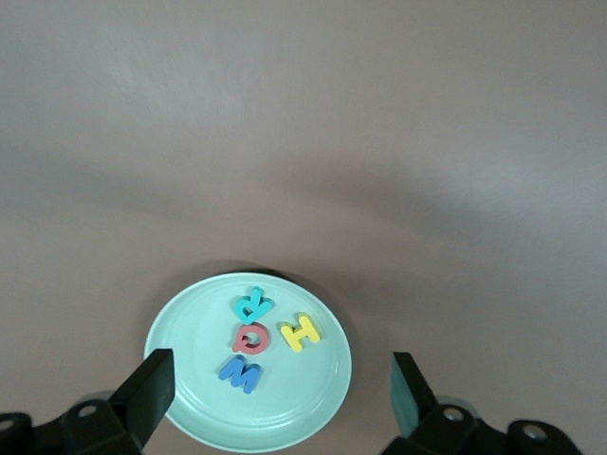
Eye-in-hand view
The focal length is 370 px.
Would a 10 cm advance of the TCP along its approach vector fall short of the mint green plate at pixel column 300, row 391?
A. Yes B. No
A. Yes
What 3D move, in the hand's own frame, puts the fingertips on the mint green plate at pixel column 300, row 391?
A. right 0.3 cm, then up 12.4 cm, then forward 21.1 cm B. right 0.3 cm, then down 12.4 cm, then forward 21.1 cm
B. right 0.3 cm, then down 12.4 cm, then forward 21.1 cm
